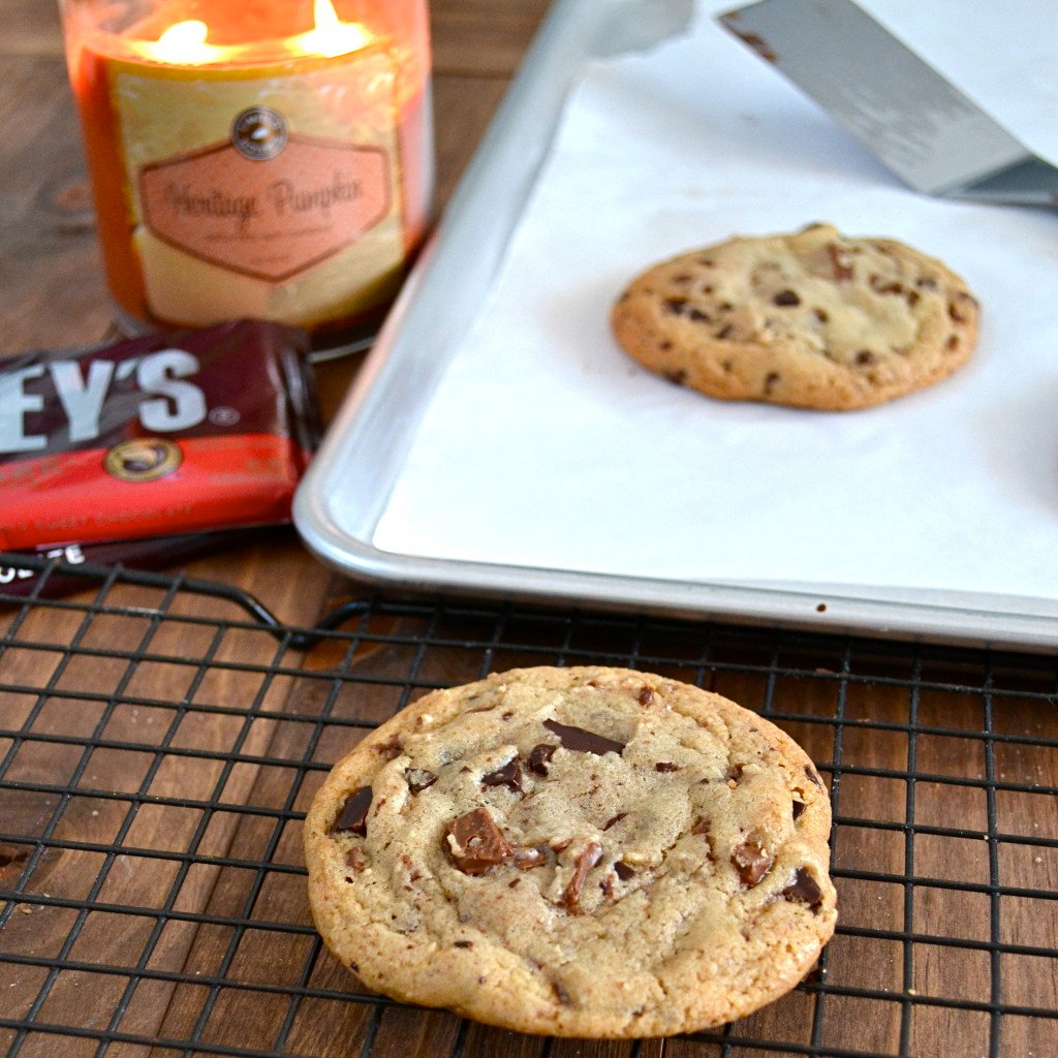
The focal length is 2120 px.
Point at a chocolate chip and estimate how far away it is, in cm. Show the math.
Position in the image: (583, 740)
Opposite edges: (543, 725), (620, 751)
Size in the image = √((620 − 543)² + (751 − 725)²) = 81 px
Actual size ≈ 1.6 cm
Distance from the camera = focal length × actual size ÷ size in the image = 2120 × 1.6 ÷ 81 = 41.9 cm
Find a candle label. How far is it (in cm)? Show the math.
Position in the image: (263, 185)
Opposite edges: (126, 170), (401, 203)
Size in the image = √((401 − 126)² + (203 − 170)²) = 277 px
Actual size ≈ 7.5 cm
Distance from the camera = focal length × actual size ÷ size in the image = 2120 × 7.5 ÷ 277 = 57.4 cm
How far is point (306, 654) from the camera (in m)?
0.500
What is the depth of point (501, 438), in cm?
56.4
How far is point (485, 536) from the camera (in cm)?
52.6
